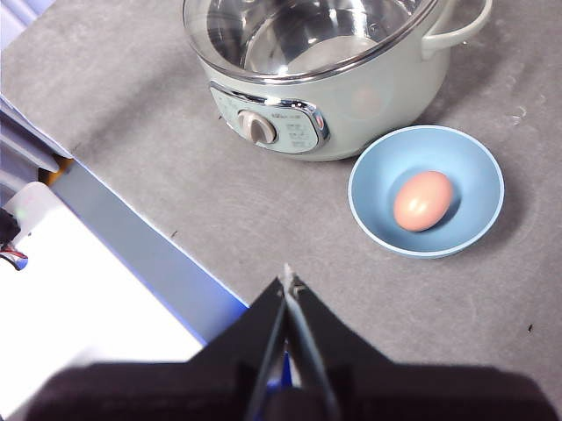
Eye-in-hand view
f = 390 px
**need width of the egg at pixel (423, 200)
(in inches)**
Approximately 2.2 in.

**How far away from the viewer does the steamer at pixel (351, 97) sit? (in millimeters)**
About 326 mm.

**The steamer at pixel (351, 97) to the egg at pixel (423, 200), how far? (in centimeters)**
roughly 10.7 cm

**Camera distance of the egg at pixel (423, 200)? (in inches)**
Around 13.4 in.

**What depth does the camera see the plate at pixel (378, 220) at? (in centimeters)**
Depth: 36.4 cm.

